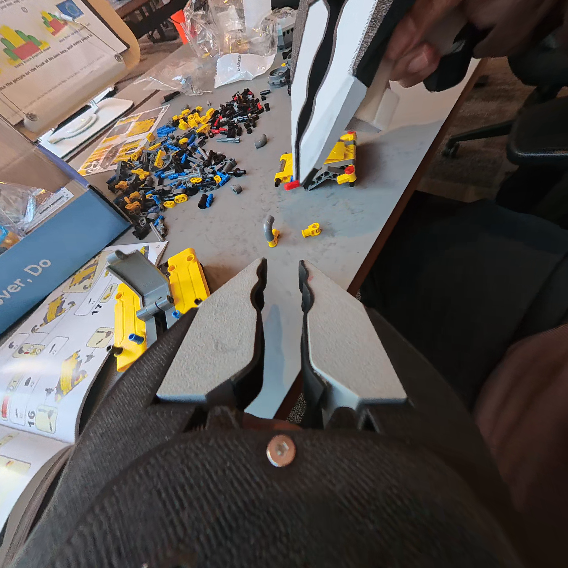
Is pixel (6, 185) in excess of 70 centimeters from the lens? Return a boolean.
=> False
